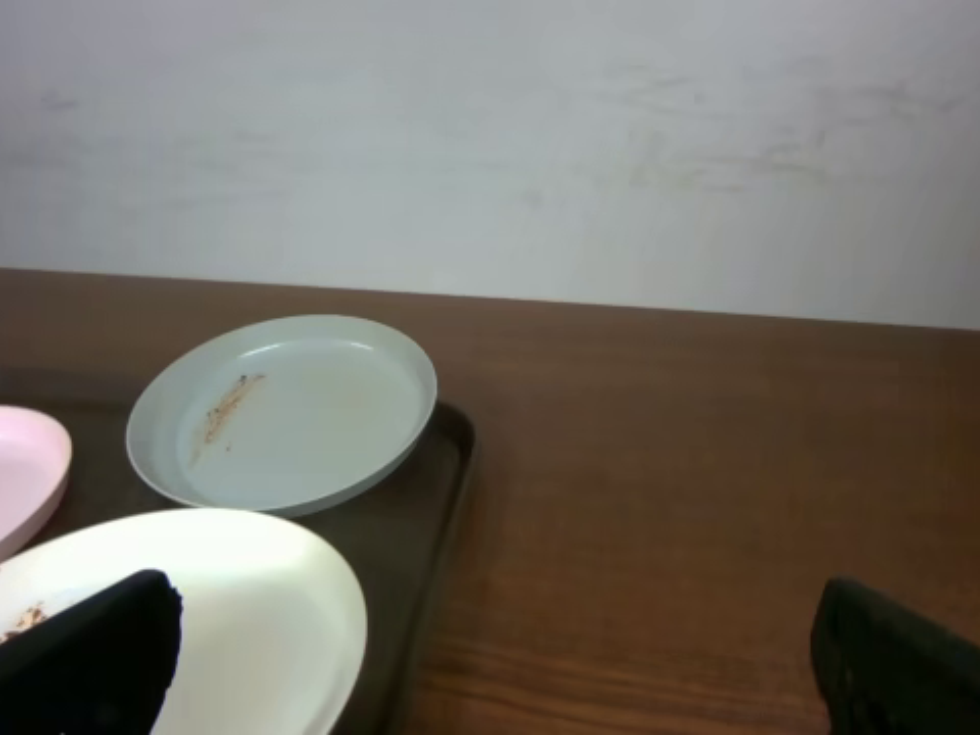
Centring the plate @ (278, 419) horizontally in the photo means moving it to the right.
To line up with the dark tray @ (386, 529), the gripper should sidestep left.
